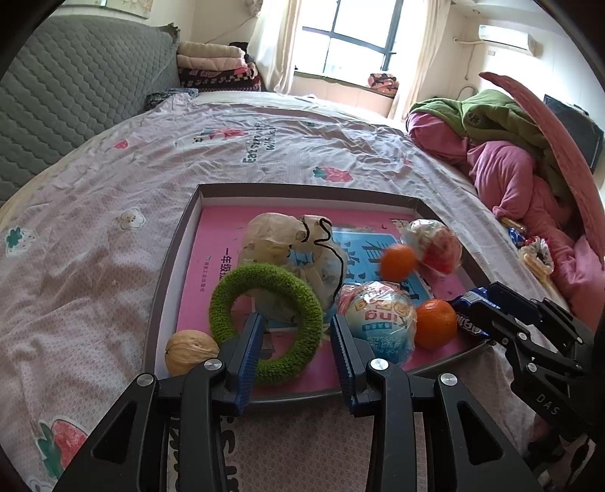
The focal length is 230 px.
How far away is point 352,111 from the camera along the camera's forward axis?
1.10m

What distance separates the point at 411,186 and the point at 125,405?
1.653 feet

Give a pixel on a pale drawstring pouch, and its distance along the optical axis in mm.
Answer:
[291,242], 168 mm

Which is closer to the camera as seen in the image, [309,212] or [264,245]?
[264,245]

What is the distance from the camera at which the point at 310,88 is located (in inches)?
84.76

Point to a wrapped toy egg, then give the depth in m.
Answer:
(380, 322), 0.119 m

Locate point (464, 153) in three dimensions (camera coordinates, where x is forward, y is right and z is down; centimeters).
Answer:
(63.4, 61.1, -39.1)

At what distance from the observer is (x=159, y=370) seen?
0.11 metres

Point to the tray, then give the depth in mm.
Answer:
(172,261), 165 mm

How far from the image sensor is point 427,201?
380 millimetres

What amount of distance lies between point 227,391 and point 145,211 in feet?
0.78

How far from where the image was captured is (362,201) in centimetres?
29.3

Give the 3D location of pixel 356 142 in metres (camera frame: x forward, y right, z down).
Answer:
(0.544, 0.151, -0.306)

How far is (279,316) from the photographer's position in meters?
0.16

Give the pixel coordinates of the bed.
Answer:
[95,197]

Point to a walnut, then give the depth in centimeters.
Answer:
(191,350), 11.1 centimeters

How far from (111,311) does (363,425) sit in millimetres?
206

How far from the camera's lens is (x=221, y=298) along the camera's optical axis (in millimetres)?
145

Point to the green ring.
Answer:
(265, 322)

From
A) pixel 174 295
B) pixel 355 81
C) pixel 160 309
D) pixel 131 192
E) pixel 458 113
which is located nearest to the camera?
pixel 160 309

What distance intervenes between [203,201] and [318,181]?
18.1 cm

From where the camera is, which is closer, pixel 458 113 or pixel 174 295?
pixel 174 295

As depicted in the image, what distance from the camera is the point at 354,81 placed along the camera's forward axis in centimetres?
208.5
